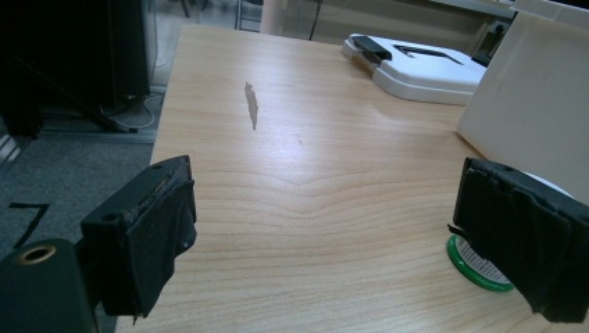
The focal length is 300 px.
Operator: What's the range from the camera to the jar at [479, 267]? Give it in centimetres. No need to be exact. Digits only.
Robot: 16
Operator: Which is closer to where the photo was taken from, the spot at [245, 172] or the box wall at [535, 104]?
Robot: spot at [245, 172]
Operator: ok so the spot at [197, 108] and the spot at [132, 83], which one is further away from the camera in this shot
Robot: spot at [132, 83]
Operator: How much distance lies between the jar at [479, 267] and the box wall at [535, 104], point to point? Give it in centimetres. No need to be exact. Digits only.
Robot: 15
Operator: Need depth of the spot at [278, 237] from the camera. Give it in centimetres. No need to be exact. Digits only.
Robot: 16
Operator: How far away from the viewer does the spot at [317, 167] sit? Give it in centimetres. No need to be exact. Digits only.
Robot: 22
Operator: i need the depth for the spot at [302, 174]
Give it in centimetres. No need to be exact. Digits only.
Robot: 21
